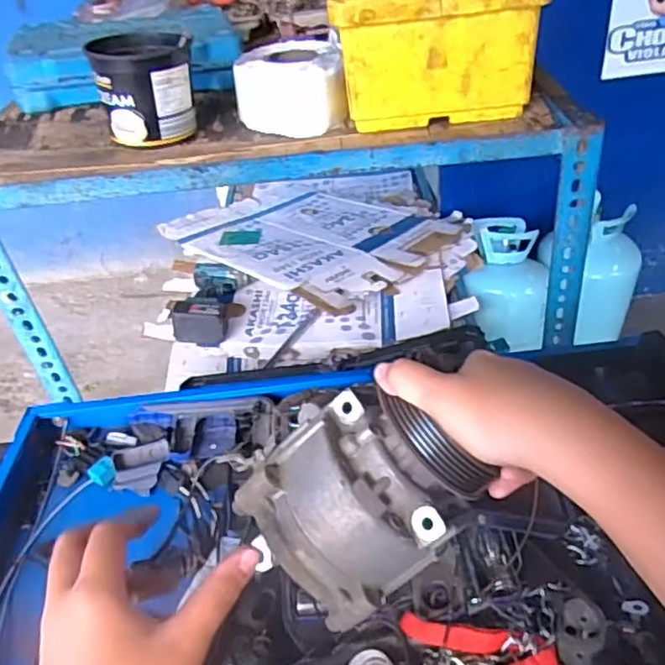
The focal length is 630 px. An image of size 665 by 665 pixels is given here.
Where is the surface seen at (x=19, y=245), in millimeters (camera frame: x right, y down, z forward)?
(-1110, -309, 2224)

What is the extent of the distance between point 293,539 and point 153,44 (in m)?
0.491

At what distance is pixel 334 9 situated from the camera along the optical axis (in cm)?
53.1

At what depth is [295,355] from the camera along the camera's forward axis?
1296 mm

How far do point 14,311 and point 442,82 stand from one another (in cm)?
49.0

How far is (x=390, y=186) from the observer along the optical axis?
1.835 meters

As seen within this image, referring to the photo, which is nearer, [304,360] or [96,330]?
[304,360]

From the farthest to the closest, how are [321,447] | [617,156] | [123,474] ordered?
1. [617,156]
2. [123,474]
3. [321,447]

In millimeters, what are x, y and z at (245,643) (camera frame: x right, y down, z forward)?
(-62, 223, 448)

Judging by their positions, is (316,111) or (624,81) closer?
(316,111)

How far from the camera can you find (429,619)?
0.441m

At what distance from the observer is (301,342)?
1319mm

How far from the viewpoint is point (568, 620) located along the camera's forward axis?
43.9cm

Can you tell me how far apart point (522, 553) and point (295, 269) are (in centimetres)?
98.5

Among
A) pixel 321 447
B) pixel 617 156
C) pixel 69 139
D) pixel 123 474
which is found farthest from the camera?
pixel 617 156

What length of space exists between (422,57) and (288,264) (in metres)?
0.868

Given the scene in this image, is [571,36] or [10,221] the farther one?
[10,221]

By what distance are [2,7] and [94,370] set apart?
1.045 metres

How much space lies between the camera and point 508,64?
0.559 meters

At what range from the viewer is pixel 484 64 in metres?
0.560

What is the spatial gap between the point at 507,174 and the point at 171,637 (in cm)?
138.0

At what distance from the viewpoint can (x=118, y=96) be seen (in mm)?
580

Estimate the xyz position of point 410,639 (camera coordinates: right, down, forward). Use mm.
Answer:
(54, 213, 435)
